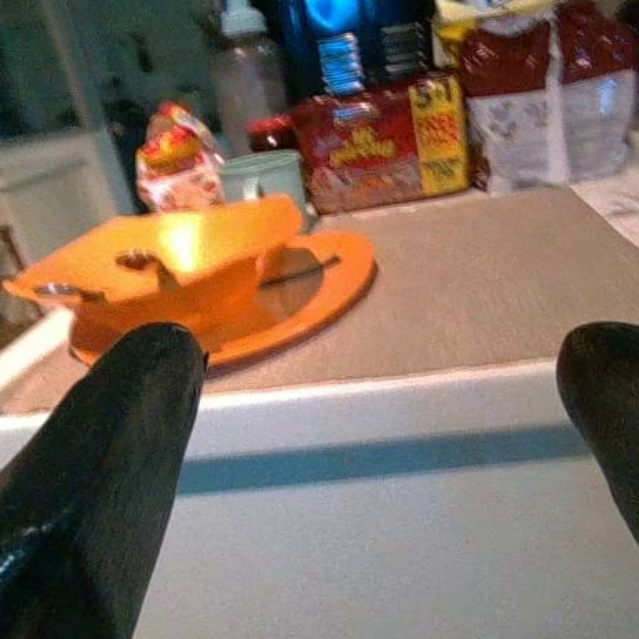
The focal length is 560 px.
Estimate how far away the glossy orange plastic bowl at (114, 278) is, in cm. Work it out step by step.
Physical span ≈ 14.8 cm
Edge pixels: (12, 293), (269, 258)
Span in pixels = √((269 - 12)² + (293 - 258)²) = 259 px
Depth = focal length × physical span / span in pixels = 560 × 14.8 / 259 = 32.0 cm
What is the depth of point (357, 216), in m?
0.580
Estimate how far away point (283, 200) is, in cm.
42.6
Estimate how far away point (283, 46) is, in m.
0.697
